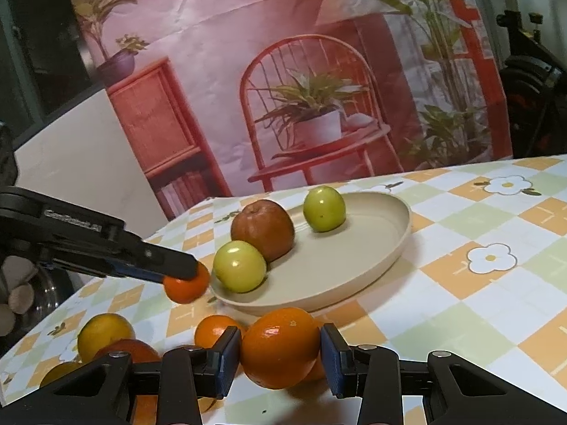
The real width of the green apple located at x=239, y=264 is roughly 4.3 centimeters.
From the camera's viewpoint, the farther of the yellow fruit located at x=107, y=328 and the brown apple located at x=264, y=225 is the brown apple.
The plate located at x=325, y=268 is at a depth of 29.9 centimeters.
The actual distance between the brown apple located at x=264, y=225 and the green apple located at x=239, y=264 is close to 5.3 centimeters.
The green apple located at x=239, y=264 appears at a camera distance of 29.4 centimeters.
